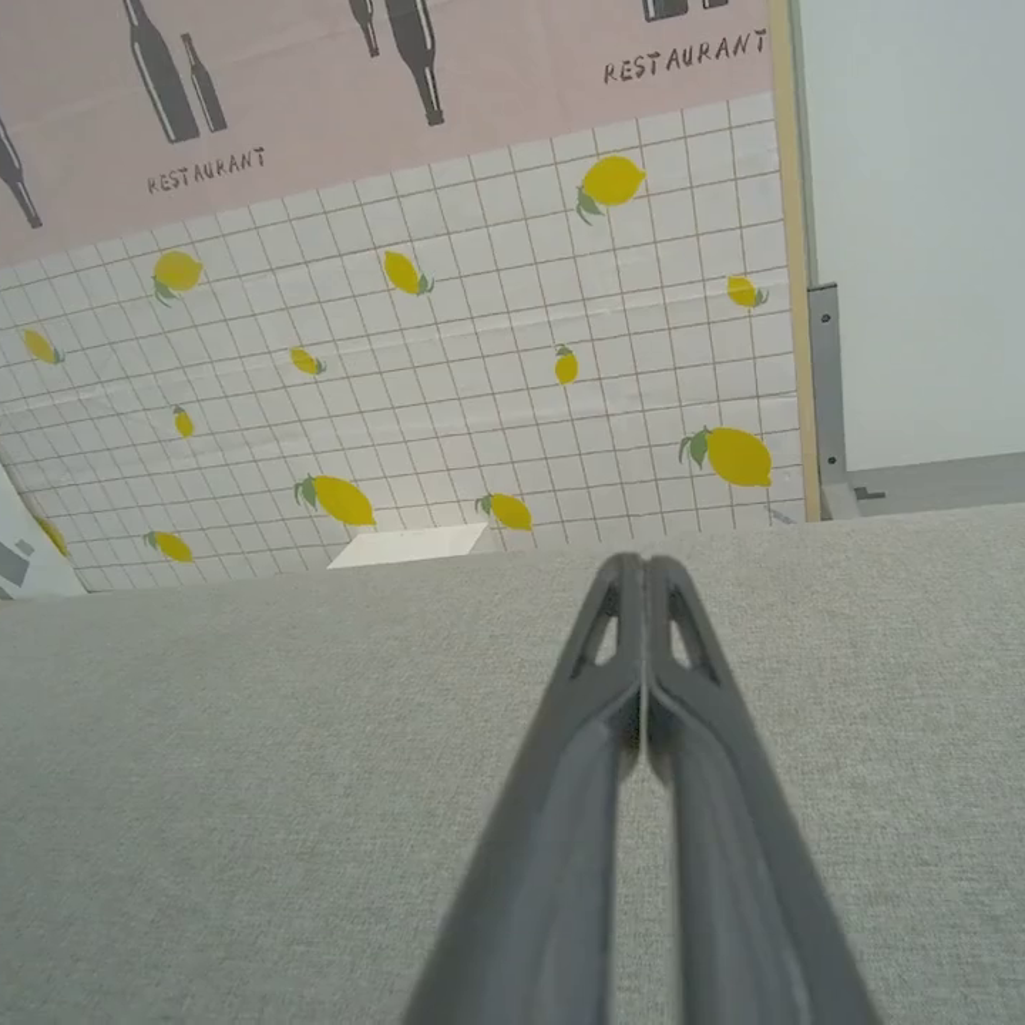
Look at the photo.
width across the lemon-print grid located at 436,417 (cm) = 47.1
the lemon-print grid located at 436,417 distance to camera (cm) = 97.9
